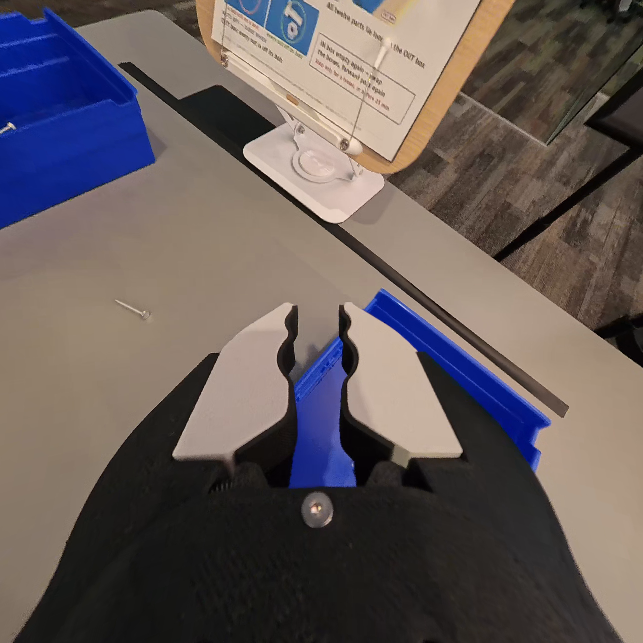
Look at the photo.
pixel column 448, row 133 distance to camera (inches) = 73
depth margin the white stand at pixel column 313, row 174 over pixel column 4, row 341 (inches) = 6
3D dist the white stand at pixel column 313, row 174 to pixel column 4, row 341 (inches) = 19
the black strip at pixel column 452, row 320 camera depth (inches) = 16
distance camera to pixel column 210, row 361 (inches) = 4
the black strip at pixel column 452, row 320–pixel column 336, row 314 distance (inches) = 7
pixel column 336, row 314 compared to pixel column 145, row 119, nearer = pixel column 336, row 314
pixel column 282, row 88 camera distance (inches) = 13
